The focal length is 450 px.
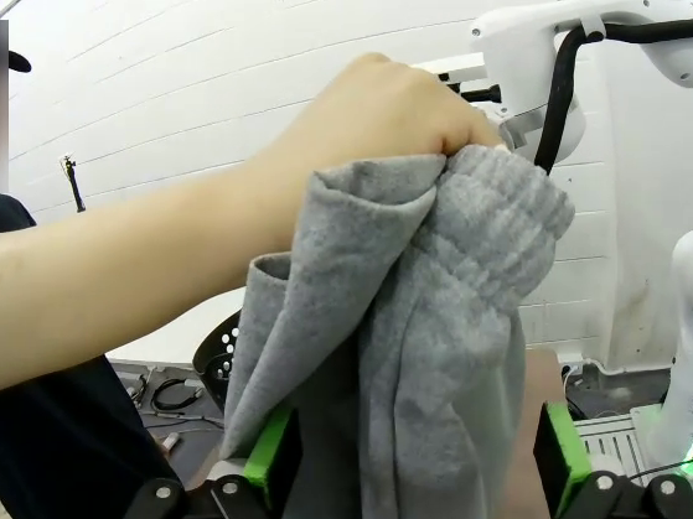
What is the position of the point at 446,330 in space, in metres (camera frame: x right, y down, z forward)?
(0.028, 0.020, 0.121)

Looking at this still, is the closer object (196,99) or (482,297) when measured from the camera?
(482,297)

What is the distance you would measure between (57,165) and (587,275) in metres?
2.720

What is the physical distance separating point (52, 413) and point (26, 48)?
248.8cm

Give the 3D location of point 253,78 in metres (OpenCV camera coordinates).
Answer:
(-0.381, -0.743, 1.713)

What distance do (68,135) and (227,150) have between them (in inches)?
40.38

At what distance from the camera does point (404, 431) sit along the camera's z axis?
0.404 ft

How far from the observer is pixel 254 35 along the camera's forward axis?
5.425ft

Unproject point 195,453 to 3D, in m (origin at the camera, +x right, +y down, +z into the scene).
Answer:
(-0.740, 0.956, 1.973)

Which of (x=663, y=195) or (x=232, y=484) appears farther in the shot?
(x=663, y=195)

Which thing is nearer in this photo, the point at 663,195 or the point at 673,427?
the point at 673,427

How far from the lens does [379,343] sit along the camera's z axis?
128 millimetres

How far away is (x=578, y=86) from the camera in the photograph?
1.409 meters

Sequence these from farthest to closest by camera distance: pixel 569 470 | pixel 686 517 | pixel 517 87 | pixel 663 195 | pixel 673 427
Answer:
1. pixel 663 195
2. pixel 673 427
3. pixel 517 87
4. pixel 569 470
5. pixel 686 517

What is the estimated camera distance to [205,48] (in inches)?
67.60

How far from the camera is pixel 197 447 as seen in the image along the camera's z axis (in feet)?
6.595

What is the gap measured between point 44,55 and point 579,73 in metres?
2.610

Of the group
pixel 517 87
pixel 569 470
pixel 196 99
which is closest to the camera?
pixel 569 470

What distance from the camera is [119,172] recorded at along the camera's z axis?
6.612ft

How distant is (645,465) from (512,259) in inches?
30.87

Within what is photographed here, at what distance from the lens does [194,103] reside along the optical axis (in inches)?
71.04

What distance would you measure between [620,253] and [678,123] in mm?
575

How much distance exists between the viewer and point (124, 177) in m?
2.017
